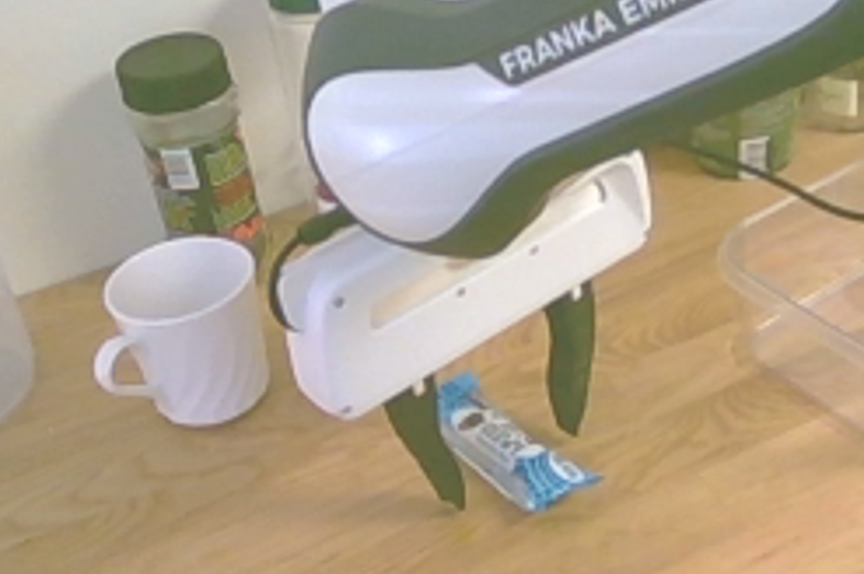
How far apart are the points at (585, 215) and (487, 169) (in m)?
0.241
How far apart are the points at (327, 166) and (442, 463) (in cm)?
25.3
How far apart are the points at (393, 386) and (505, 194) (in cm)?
21.8
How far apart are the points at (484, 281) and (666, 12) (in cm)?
28.6
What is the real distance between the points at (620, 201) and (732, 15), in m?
0.318
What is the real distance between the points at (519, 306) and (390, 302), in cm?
7.6
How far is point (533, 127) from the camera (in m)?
0.419
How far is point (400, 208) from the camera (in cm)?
45.5
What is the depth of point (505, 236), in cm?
45.9
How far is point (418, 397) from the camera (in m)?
0.656
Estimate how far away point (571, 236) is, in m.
0.672
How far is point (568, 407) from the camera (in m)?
0.747
